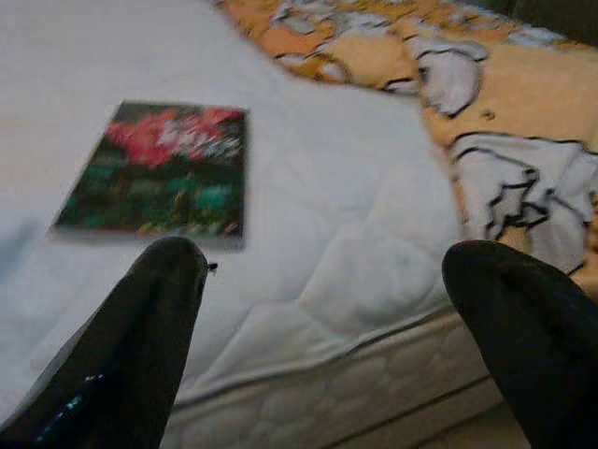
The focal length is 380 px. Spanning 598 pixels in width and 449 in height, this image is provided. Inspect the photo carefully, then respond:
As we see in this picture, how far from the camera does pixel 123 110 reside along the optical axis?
407 mm

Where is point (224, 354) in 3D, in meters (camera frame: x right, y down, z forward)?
(-0.056, 0.098, 0.285)

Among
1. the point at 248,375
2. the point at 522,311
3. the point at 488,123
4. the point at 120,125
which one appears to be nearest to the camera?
the point at 522,311

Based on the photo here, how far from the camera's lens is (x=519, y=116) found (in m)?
0.473

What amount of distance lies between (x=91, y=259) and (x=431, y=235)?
29.6cm

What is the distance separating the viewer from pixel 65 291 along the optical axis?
0.870 feet

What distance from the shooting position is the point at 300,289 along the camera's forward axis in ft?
1.020

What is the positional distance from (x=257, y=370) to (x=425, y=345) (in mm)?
190

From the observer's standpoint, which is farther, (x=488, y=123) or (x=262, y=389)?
(x=488, y=123)

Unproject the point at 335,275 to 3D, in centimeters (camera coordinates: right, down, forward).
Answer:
(3.2, 4.4, 32.5)

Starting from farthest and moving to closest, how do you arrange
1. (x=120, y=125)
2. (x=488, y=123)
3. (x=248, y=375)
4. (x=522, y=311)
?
(x=488, y=123)
(x=120, y=125)
(x=248, y=375)
(x=522, y=311)

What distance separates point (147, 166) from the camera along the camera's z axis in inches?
13.54

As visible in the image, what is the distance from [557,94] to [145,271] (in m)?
0.572

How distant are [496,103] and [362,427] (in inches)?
17.58

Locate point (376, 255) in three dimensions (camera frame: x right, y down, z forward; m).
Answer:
(0.070, 0.029, 0.345)

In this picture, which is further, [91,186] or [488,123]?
[488,123]

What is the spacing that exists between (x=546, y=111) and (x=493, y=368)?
496mm

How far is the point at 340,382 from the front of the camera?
1.184 feet

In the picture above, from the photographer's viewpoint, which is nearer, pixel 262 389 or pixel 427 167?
pixel 262 389

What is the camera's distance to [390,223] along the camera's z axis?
1.201ft

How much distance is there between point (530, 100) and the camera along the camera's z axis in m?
0.485

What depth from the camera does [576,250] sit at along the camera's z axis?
1.315 feet

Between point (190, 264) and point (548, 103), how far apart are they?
0.540 meters
